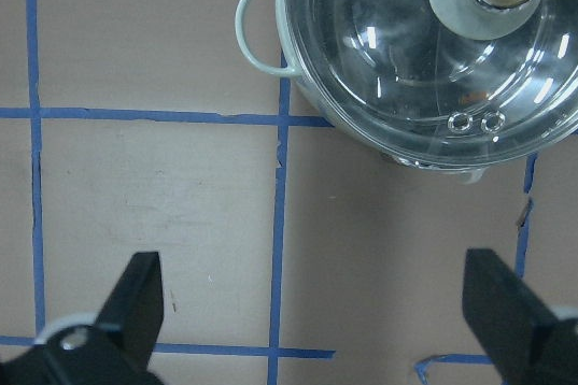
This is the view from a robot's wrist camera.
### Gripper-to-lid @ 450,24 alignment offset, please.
8.9cm to the right; 7.7cm up.

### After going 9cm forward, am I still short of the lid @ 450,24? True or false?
True.

